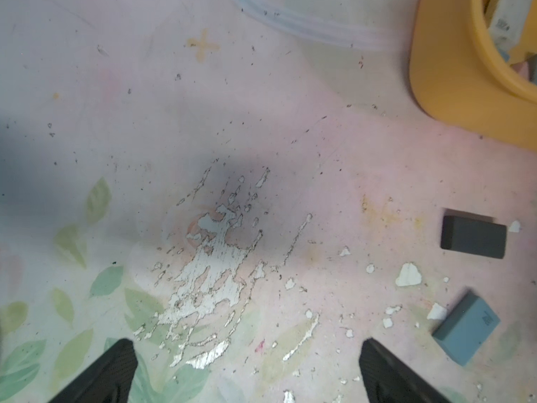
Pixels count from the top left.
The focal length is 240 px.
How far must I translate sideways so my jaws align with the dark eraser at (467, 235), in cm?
Right 16.5 cm.
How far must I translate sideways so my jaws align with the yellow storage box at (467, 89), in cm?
Right 13.3 cm.
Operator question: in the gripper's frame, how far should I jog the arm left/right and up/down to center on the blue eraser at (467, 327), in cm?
Right 16.1 cm / down 7.0 cm.
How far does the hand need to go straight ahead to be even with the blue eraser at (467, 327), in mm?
55 mm.
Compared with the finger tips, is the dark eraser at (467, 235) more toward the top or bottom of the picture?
Top.
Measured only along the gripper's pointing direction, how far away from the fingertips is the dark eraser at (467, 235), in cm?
8.7 cm.
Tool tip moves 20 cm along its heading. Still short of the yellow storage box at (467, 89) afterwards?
No.
